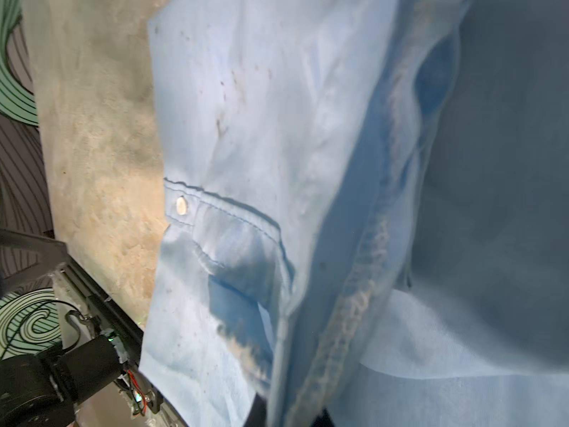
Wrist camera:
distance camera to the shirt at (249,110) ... 102 millimetres
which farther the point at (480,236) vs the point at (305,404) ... the point at (480,236)
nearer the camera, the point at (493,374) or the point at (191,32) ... the point at (493,374)
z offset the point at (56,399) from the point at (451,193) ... 177 millimetres
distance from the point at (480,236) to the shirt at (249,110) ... 105 millimetres
